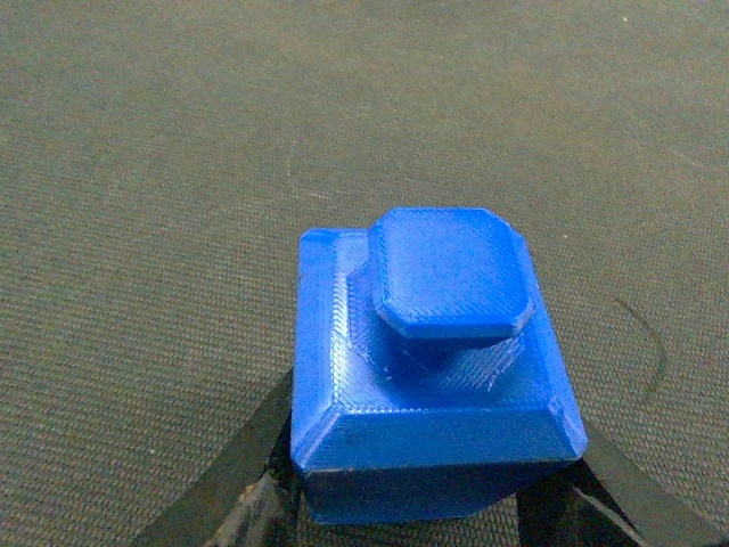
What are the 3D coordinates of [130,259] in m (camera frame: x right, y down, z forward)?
(-0.089, -0.010, 0.167)

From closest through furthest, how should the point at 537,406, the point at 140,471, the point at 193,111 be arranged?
the point at 537,406 → the point at 140,471 → the point at 193,111

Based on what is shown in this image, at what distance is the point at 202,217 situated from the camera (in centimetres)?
18.3

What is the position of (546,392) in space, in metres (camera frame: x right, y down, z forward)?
(0.026, 0.016, 0.069)

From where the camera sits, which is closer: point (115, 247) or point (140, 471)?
point (140, 471)

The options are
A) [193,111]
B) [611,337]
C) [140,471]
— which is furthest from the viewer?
[193,111]

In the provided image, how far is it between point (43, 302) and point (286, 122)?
130mm

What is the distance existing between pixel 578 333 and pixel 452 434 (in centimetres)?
11.4

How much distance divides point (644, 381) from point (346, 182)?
0.137 metres

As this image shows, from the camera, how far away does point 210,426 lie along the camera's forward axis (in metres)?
0.132

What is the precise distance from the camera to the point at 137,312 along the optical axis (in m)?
0.154

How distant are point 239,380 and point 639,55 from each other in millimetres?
331

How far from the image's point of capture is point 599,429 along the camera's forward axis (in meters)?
0.141

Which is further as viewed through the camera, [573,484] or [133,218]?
[133,218]

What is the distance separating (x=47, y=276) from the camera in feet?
0.525

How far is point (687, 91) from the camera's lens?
0.282 meters

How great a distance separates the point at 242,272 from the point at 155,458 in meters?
0.067

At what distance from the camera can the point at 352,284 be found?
0.247 ft

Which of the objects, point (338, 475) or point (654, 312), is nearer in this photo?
point (338, 475)

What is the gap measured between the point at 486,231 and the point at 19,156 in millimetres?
214

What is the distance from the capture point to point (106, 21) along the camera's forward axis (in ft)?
0.892

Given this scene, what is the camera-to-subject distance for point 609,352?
0.158 m

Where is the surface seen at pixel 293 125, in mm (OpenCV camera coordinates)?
(-40, -78, 224)
